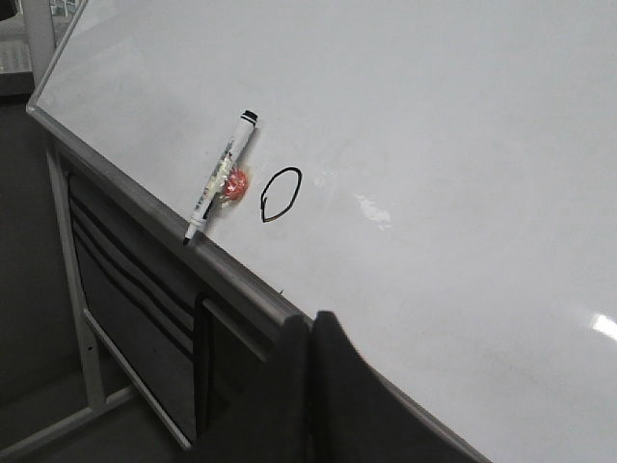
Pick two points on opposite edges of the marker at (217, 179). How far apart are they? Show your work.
Physical span ≈ 13.8 cm
Opposite edges: (185, 244), (252, 112)
Span in the image = √((252 - 185)² + (244 - 112)²) = 148 px
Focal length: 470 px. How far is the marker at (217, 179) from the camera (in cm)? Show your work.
Depth = focal length × physical span / span in the image = 470 × 13.8 / 148 = 43.8 cm
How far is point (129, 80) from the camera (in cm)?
59.5
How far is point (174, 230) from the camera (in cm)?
47.9
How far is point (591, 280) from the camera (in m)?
0.272
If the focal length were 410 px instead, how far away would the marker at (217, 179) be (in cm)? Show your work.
Depth = focal length × physical span / span in the image = 410 × 13.8 / 148 = 38.2 cm
